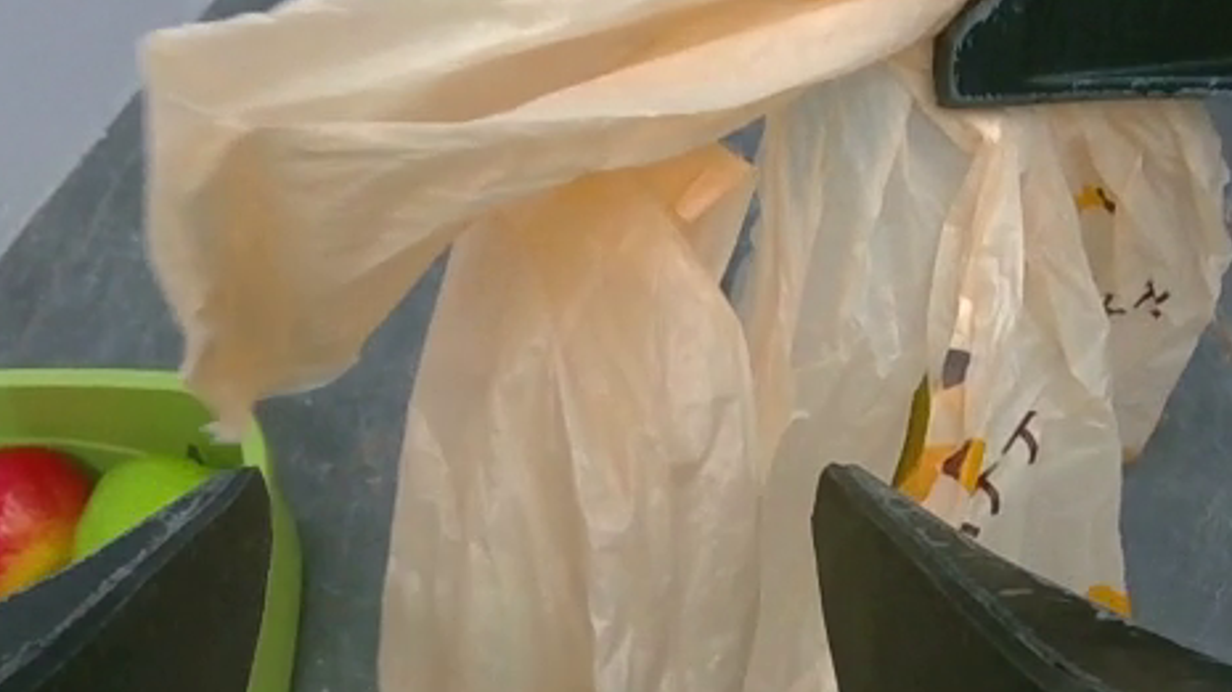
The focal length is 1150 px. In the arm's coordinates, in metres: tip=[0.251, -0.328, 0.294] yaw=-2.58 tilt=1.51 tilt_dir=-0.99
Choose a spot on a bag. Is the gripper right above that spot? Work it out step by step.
Bag: at (478, 107)
Where the gripper would land: (551, 508)
Gap right in the picture ≈ 0.007 m (measured parallel to the ground, though from here the point appears left of the landing spot)
Gap up in the picture ≈ 0.028 m
Picture right, in the arm's axes = (cos(yaw), sin(yaw)) = (cos(-2.58), sin(-2.58)) = (-0.846, -0.533)
Picture up, in the arm's axes = (-sin(yaw), cos(yaw)) = (0.533, -0.846)
Move = gap right * picture right + gap up * picture up = 0.007 * (-0.846, -0.533) + 0.028 * (0.533, -0.846) = (0.009, -0.027) m
Target = tip + move = (0.251, -0.328) + (0.009, -0.027) = (0.260, -0.355) m
Length of the move = sqrt(0.009^2 + (-0.027)^2) = 0.028 m
Lined up (within 0.02 m)? 0.028 >= 0.02, so no
